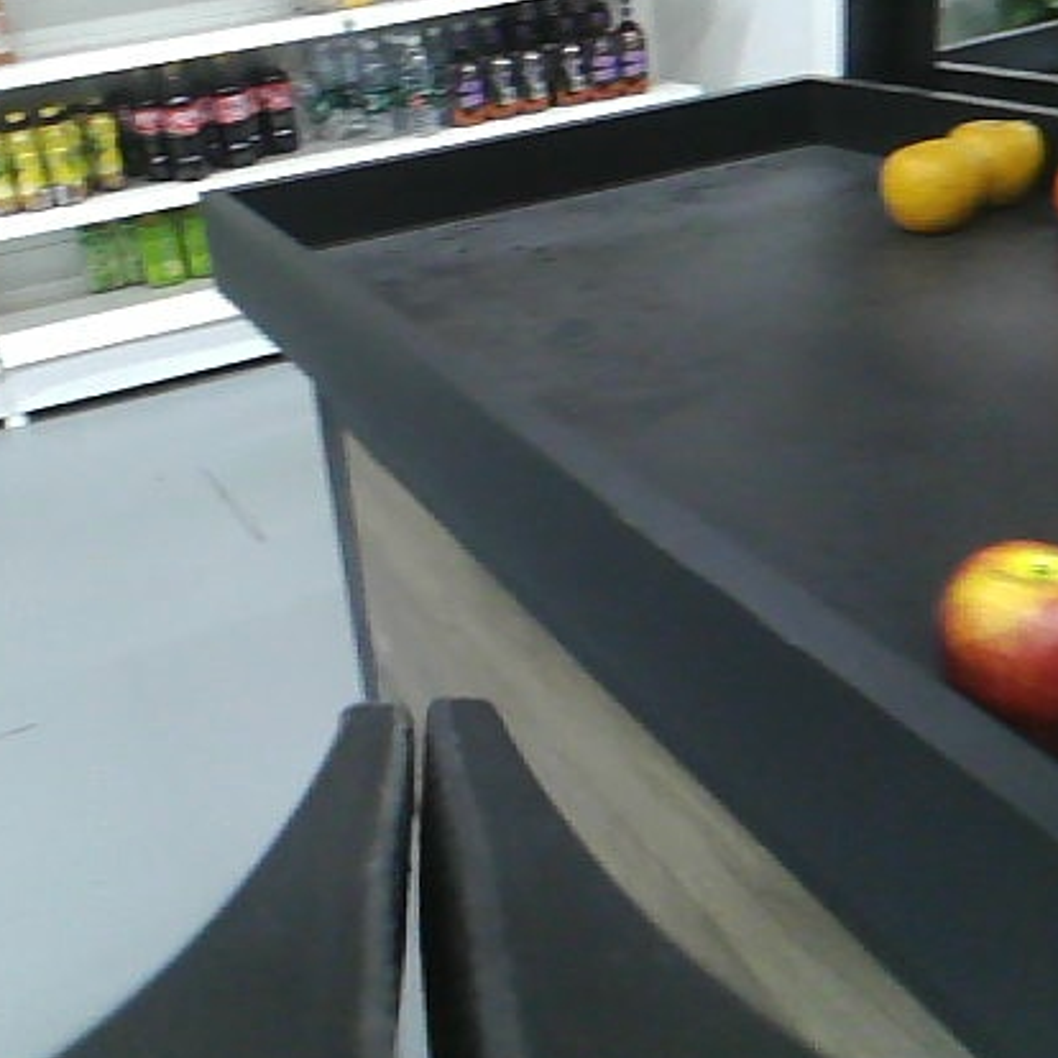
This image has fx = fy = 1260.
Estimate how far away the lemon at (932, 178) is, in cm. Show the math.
True span ≈ 8.1 cm
Edge pixels: (932, 139), (932, 231)
Span in pixels = 231 - 139 = 92 px
Distance = focal length * true span / span in pixels = 1260 * 8.1 / 92 = 110.9 cm
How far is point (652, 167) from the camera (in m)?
1.41
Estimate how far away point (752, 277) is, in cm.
106.4
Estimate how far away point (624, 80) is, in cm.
320.8
